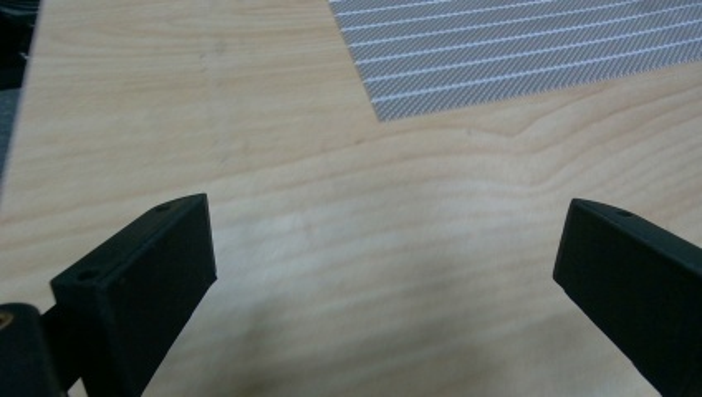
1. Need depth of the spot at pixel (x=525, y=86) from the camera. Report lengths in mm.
169
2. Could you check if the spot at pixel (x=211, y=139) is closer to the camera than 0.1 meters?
No.
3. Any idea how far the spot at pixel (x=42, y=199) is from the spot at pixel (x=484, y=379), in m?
0.17
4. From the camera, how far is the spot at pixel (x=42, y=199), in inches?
5
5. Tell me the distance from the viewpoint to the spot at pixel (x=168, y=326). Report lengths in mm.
72
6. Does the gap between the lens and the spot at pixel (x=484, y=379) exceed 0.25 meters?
No.
